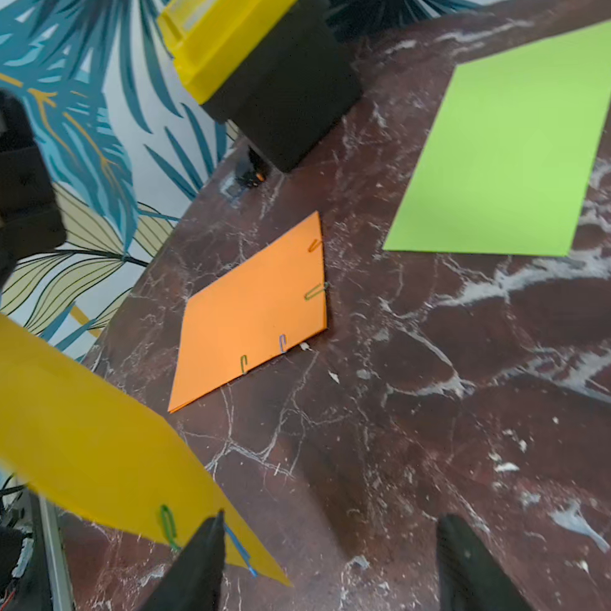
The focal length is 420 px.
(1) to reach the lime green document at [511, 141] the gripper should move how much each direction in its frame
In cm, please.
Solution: 14.7 to the right, 4.0 up, 30.0 forward
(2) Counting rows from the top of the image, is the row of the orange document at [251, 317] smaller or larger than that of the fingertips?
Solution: smaller
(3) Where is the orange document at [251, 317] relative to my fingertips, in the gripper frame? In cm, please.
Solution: 8.3 to the left, 12.8 down, 32.4 forward
